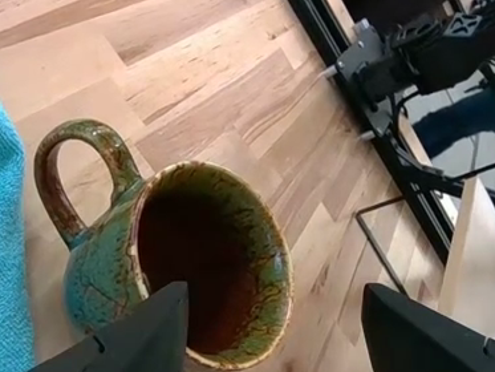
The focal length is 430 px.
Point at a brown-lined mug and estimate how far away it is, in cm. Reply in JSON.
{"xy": [186, 230], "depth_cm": 26.0}
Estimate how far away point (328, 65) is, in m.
0.612
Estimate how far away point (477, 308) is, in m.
0.338
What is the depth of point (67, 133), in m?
0.200
